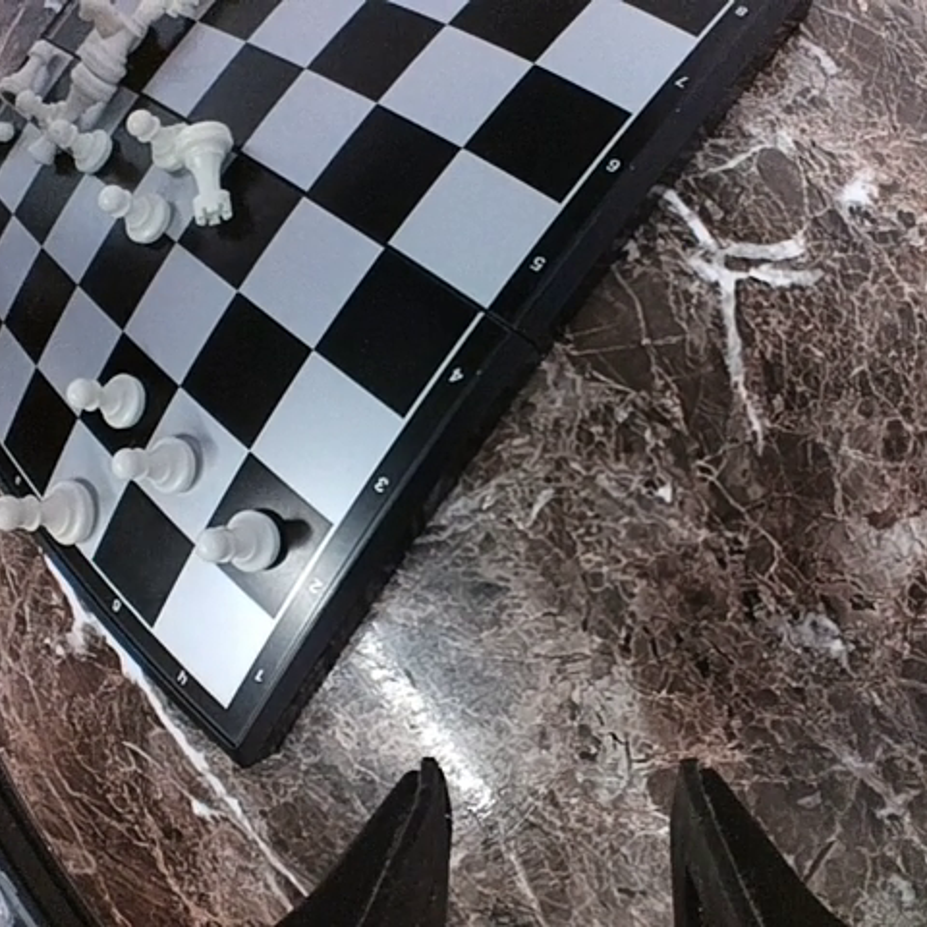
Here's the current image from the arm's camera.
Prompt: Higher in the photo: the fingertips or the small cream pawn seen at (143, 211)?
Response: the small cream pawn seen at (143, 211)

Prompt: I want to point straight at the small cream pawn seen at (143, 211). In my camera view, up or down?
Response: up

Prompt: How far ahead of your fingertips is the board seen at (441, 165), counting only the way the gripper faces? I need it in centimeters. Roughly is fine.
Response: 11

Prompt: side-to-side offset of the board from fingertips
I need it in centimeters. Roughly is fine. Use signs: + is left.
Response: 3

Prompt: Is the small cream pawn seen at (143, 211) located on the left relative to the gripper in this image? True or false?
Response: true

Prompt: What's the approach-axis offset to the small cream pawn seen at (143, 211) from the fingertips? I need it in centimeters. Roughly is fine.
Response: 11

